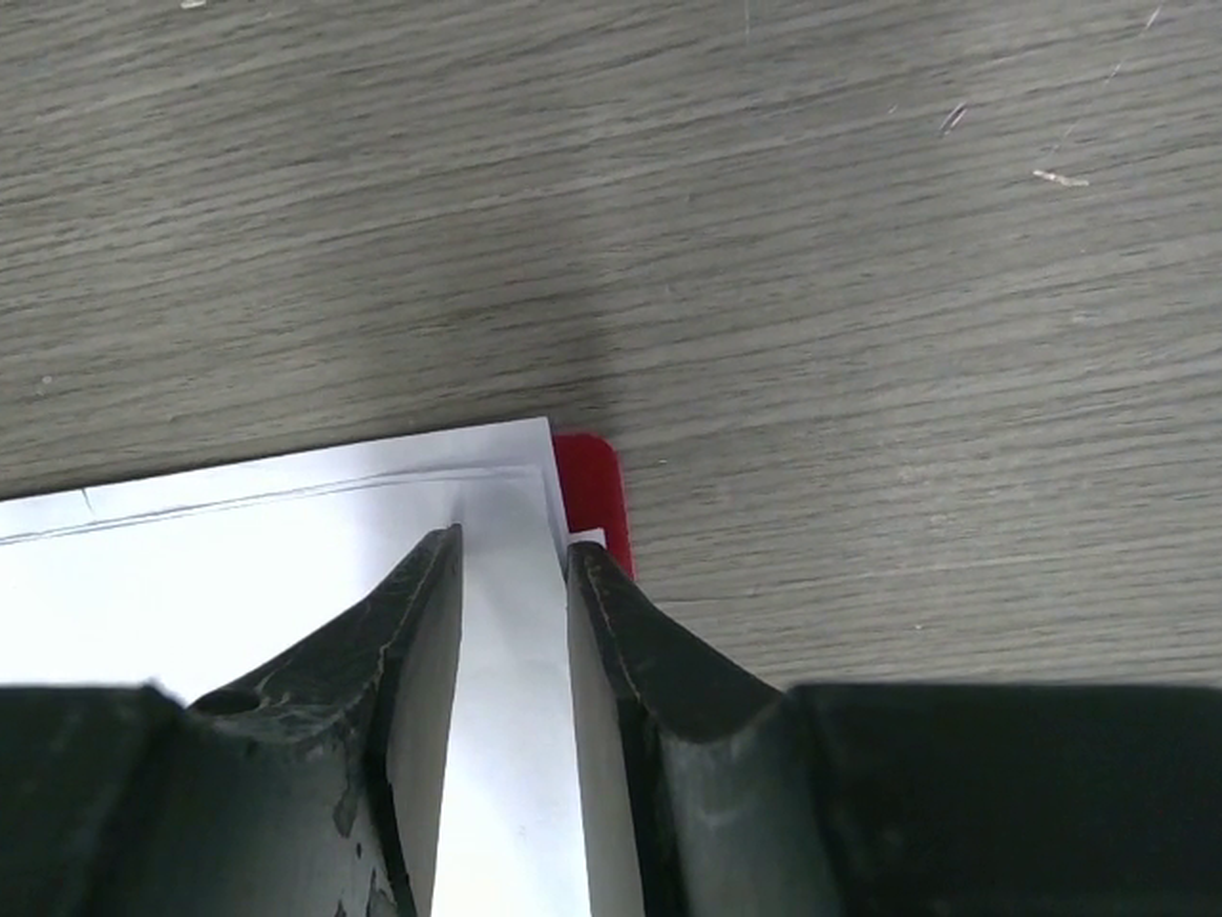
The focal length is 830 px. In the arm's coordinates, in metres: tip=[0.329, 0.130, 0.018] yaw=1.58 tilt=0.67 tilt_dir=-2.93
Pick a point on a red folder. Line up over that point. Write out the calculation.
Red folder: at (594, 478)
Spot straight below the gripper: (516, 540)
Offset right in the picture ≈ 0.014 m
Offset up in the picture ≈ 0.013 m
Picture right, in the arm's axes = (cos(yaw), sin(yaw)) = (cos(1.58), sin(1.58)) = (-0.009, 1.000)
Picture up, in the arm's axes = (-sin(yaw), cos(yaw)) = (-1.000, -0.009)
Move = offset right * picture right + offset up * picture up = 0.014 * (-0.009, 1.000) + 0.013 * (-1.000, -0.009) = (-0.013, 0.014) m
Target = tip + move = (0.329, 0.130) + (-0.013, 0.014) = (0.316, 0.144) m
Length of the move = sqrt((-0.013)^2 + 0.014^2) = 0.019 m
Lined up before moving (within 0.02 m)? 0.019 < 0.02, so yes
